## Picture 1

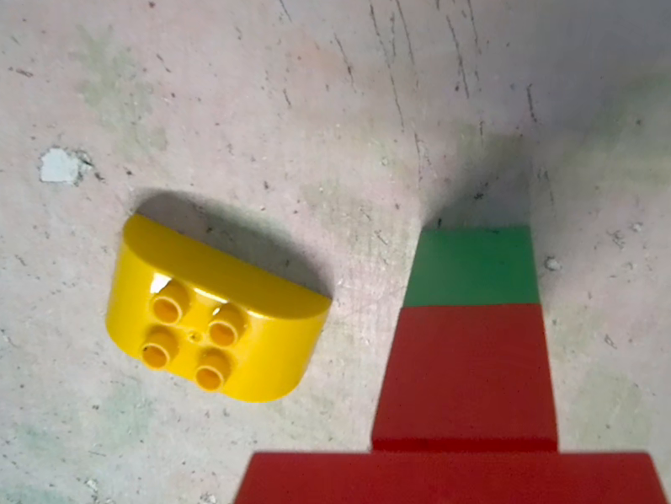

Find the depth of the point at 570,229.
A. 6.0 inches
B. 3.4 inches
A

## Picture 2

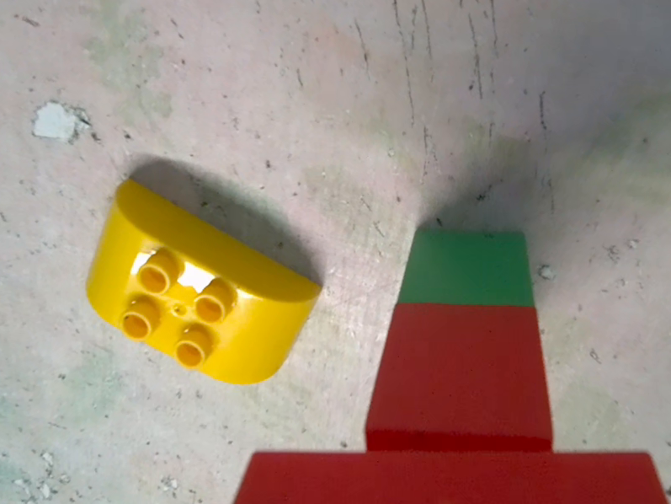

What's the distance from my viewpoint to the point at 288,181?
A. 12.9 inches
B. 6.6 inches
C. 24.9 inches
B

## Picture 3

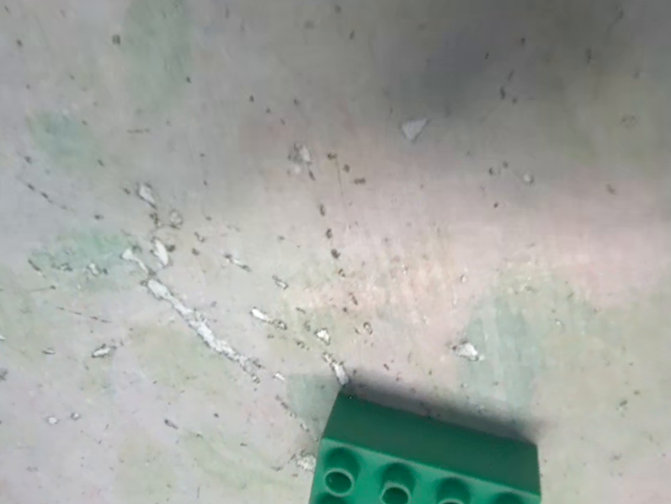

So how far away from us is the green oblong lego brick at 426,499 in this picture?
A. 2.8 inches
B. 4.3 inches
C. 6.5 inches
C

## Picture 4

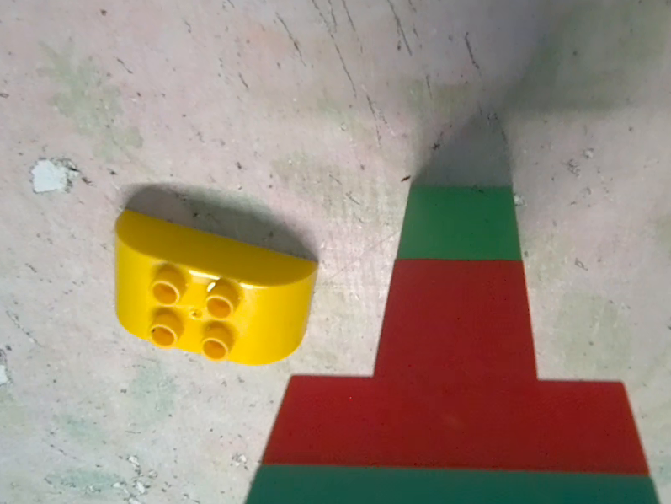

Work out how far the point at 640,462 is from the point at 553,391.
0.7 inches

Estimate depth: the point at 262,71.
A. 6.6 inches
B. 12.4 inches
A

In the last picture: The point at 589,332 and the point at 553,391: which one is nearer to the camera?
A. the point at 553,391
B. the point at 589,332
A

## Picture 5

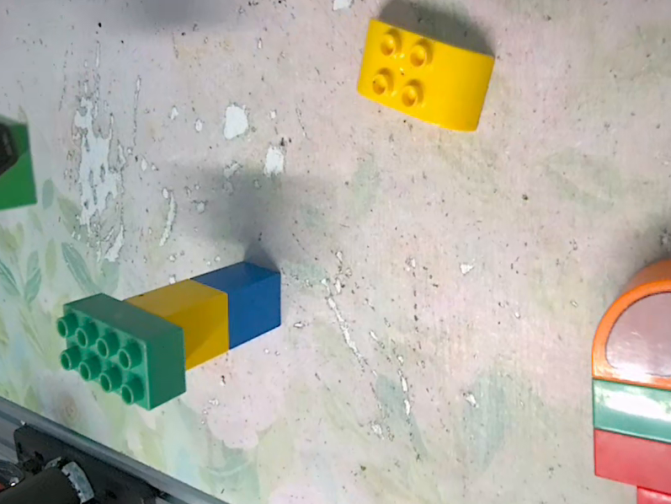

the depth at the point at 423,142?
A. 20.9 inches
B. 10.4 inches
B

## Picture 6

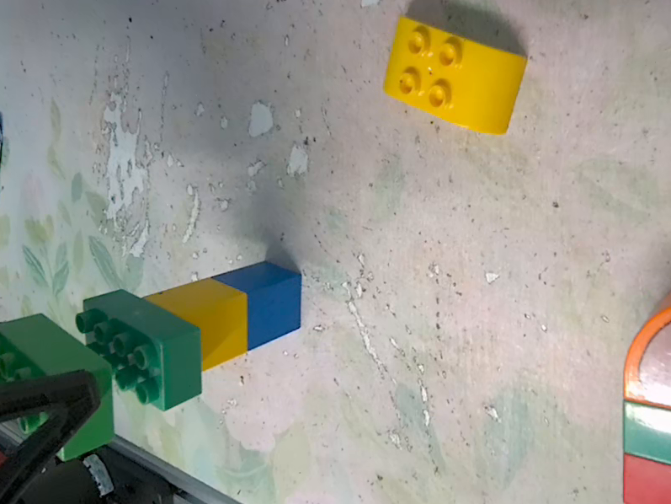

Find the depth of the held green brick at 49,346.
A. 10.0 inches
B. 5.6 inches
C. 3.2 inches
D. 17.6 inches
A

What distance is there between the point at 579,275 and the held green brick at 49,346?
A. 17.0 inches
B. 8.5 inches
B

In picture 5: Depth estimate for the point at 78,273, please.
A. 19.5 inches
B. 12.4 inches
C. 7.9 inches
A

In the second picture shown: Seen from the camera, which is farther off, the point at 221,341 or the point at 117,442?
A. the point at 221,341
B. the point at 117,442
B

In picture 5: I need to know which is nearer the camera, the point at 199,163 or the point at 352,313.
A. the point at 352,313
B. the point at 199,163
A

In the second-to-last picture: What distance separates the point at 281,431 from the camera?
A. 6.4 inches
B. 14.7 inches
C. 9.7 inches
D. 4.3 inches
B

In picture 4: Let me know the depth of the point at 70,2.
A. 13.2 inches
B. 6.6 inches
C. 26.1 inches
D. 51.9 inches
B

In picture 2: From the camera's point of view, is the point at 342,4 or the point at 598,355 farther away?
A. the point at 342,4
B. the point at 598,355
B

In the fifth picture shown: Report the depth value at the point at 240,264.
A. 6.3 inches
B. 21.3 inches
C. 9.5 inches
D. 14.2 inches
D

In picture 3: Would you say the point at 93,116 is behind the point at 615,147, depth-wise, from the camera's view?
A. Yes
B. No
A

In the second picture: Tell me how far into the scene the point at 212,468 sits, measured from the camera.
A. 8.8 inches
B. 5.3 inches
A

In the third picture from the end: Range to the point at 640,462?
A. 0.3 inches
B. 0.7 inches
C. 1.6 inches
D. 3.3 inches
D

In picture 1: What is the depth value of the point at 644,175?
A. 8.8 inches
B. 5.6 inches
B

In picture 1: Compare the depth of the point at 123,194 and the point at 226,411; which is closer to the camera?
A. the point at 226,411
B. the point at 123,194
B

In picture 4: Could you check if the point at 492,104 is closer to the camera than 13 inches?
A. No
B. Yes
B

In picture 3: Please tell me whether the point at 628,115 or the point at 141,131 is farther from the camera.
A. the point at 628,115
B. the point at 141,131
B

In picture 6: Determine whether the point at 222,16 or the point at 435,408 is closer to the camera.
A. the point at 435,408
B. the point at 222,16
A

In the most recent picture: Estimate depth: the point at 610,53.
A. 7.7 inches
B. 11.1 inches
A

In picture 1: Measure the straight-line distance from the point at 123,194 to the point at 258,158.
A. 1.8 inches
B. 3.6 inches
A

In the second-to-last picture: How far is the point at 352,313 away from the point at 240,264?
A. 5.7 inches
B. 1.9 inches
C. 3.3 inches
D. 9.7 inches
C

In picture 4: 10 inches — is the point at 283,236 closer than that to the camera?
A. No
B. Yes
B

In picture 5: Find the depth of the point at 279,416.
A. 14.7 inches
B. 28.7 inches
A

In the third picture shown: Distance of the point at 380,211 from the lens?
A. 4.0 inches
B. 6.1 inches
B

